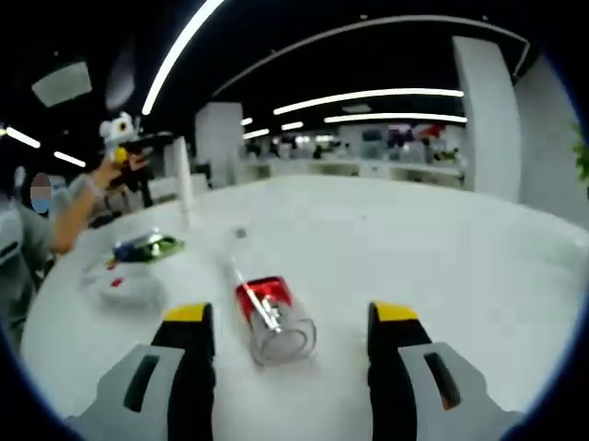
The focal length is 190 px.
### From the camera's point of view, which is nearer: the red label seen at (275,290) or point (225,155)?
The red label seen at (275,290)

### What depth would a depth sensor at the camera report for the tube seen at (184,179)?
0.348 m

### Please report the distance between the lens and the sachet seen at (147,245).
0.276 m

### delta depth point (153,92) vs point (129,277)?
2.316 m

### How far does point (450,276) lie from the point of view of this shot?
0.153 m

### Estimate the true distance between the sachet seen at (147,245) and the red label seen at (275,290).
0.293 m

### Depth-wise, point (319,152) or point (345,260): which comes first?
Point (345,260)

### Compute the depth of point (193,116) in camera coordinates.
4.107 m

